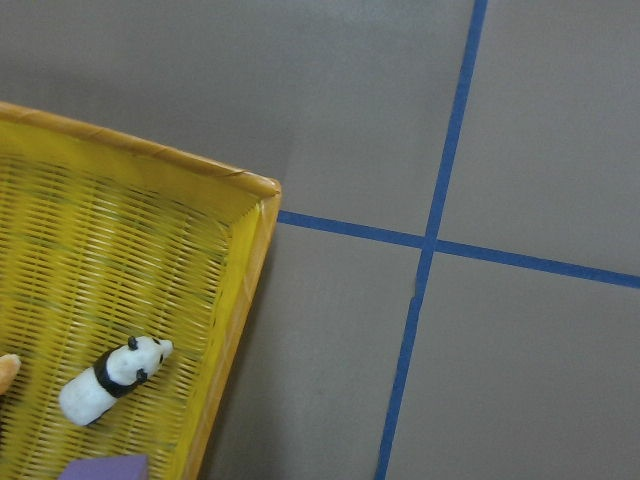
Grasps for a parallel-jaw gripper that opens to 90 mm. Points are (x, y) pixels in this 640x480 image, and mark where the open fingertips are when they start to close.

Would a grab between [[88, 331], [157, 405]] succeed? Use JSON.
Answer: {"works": true}

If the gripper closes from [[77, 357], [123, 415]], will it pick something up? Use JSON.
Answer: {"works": true}

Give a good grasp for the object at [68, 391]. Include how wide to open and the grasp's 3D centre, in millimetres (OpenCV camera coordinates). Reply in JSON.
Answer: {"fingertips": [[98, 340], [147, 395]], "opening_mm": 56, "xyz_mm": [-149, 97, 347]}

